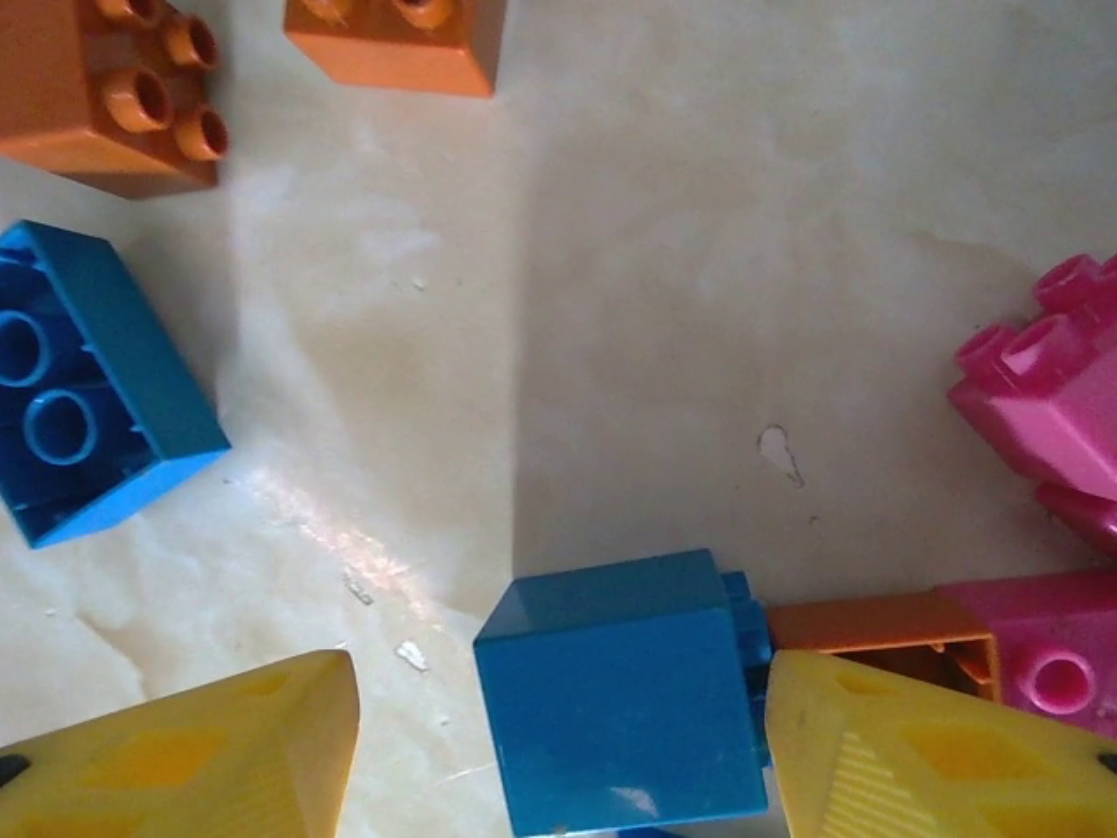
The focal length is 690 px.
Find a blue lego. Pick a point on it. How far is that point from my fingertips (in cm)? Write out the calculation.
Where the fingertips would meet: at (563, 685), depth ≈ 9.3 cm
Blue lego: at (620, 699), depth ≈ 9.9 cm
Ahead = object depth - fingertip depth = 9.9 - 9.3 = 0.6 cm
Right of the fingertips ≈ 0.8 cm
Down from the fingertips ≈ 0.4 cm
Straight-line distance = √(ahead² + right² + down²) = √(0.6² + 0.8² + 0.4²) = 1.1 cm
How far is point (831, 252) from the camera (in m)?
0.121
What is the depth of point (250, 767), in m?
0.063
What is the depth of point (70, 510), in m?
0.125
